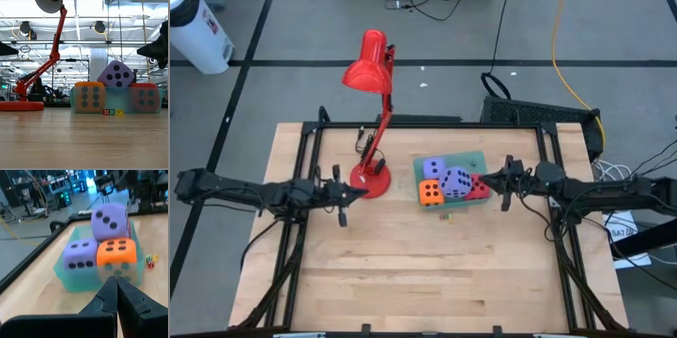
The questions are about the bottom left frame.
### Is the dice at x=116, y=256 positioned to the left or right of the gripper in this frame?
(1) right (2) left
1

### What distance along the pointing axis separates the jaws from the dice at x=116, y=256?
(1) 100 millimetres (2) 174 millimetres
2

